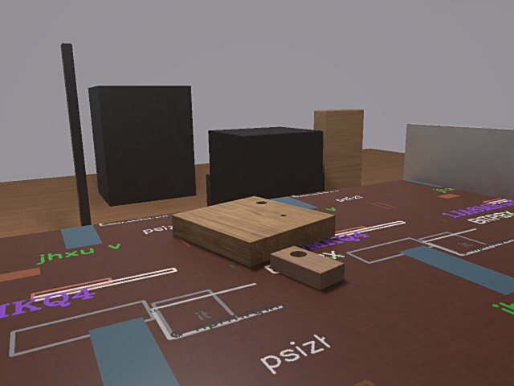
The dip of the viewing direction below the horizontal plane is 13 deg.
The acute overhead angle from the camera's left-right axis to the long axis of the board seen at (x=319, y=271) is 49 deg.
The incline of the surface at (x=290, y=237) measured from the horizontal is 90 deg.
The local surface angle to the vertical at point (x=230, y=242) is 0 deg.
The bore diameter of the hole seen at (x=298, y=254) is 0.020 metres.
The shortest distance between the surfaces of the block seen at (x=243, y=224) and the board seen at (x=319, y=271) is 0.020 metres.
